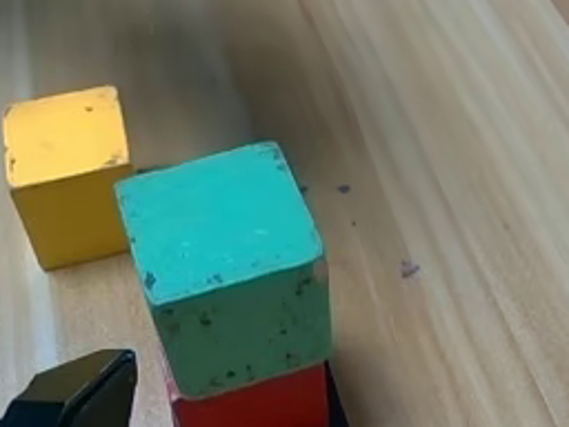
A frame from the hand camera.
**What's the minimum gripper opening that fits around the yellow block at pixel <67, 152>? A rough figure will do.**
Probably around 36 mm.

**The green block at pixel <225, 243> — how wide is it in reality? A rough figure will do.**
Maybe 40 mm.

**which of the yellow block at pixel <67, 152> and the green block at pixel <225, 243> does the camera see from farther away**
My answer is the yellow block.

**Give an estimate of the overall length of the yellow block at pixel <67, 152>. A rough figure will do.**
Approximately 55 mm.

